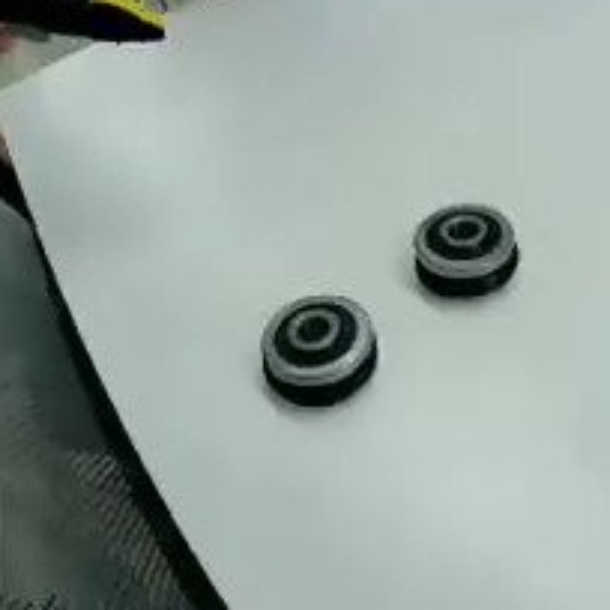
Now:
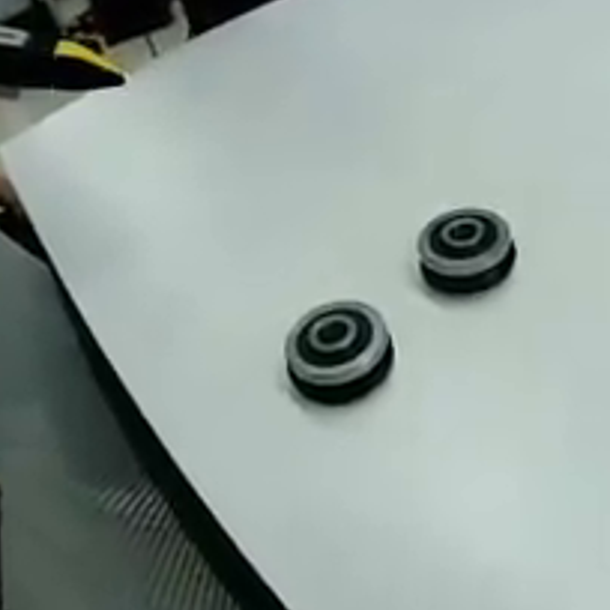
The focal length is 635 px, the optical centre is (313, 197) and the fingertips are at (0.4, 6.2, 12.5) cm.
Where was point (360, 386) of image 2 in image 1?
[341, 388]
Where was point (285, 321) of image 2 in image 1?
[264, 313]
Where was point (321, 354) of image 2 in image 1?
[300, 352]
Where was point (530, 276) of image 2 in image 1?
[531, 277]
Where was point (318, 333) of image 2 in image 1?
[298, 329]
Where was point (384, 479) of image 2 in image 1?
[364, 484]
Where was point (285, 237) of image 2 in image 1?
[276, 221]
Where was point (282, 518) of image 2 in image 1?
[252, 525]
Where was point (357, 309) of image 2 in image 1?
[341, 305]
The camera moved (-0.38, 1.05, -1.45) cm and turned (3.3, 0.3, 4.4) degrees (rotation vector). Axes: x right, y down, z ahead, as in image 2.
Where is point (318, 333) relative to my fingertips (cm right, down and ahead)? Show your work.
In image 1: (298, 329)
Lens distortion: small
Corrected for the turn = (298, 329) rotated by (-3.3, -0.3, -4.4) degrees = (306, 369)
Shift in y = 369 − 333 = 36 px
Pixels from centre = 369 − 197 = 172 px
Depth = (focal length × move down − pixels from centre × move ahead) / shift = (635 × 1.05 − 172 × (-1.45)) / 36 = (666.75 − (-249.4)) / 36 = 916.15 / 36 = 25.4 cm
Right of the camera = (x − centre x) × depth / focal length = (318 − 313) × 25.4 / 635 = 0.2 cm
Down from the camera = (y − centre y) × depth / focal length = (333 − 197) × 25.4 / 635 = 5.4 cm
Offset = (right, down, depth) − fingertips = (0.2, 5.4, 25.4) − (0.4, 6.2, 12.5) = (-0.2, -0.8, 12.9) cm
Is that point where the fingertips would close? no
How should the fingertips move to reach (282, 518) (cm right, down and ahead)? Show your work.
In image 1: (252, 525)
Lens distortion: noticeable, but triangulation still works here
Corrected for the turn = (252, 525) rotated by (-3.3, -0.3, -4.4) degrees = (274, 577)
Shift in y = 577 − 518 = 59 px
Pixels from centre = 577 − 197 = 380 px
Depth = (focal length × move down − pixels from centre × move ahead) / shift = (635 × 1.05 − 380 × (-1.45)) / 59 = (666.75 − (-551)) / 59 = 1217.75 / 59 = 20.6 cm
Right of the camera ≈ -1.1 cm
Down from the camera ≈ 11.4 cm
Offset = (right, down, depth) − fingertips = (-1.1, 11.4, 20.6) − (0.4, 6.2, 12.5) = (-1.5, 5.2, 8.1) cm
Is that point where the fingertips would close? no
